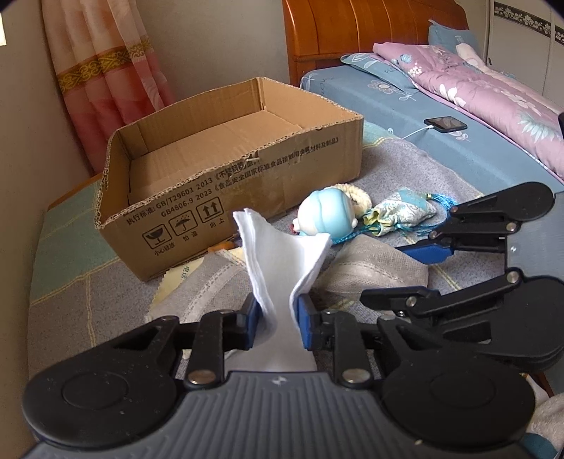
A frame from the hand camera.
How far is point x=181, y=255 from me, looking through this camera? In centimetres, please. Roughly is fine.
Roughly 22 cm.
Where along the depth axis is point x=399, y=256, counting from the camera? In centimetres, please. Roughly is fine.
Roughly 19 cm.
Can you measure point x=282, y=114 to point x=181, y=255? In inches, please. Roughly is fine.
Roughly 11 in.
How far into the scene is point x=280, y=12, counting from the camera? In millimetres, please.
Roughly 942 mm.
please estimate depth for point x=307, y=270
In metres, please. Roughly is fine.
Roughly 0.16 m.
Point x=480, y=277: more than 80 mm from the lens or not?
Yes.
